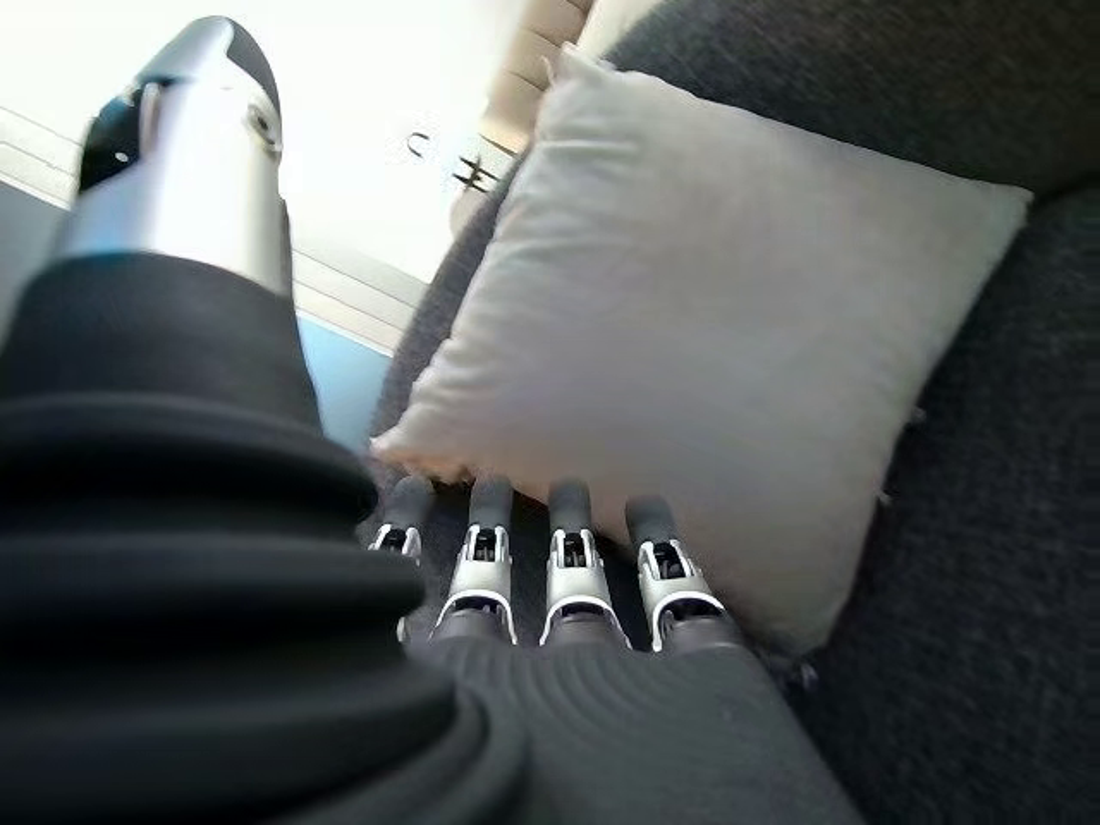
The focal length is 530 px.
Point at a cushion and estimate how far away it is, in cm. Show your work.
Position in the image: (715, 330)
Opposite edges: (499, 227), (903, 421)
Size in the image = sqrt((903 - 499)**2 + (421 - 227)**2) = 448 px
Actual size ~ 33.4 cm
Distance from the camera = focal length * actual size / size in the image = 530 * 33.4 / 448 = 39.5 cm
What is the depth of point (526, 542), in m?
0.463
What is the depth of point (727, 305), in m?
0.397
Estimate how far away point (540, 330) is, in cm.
41.8
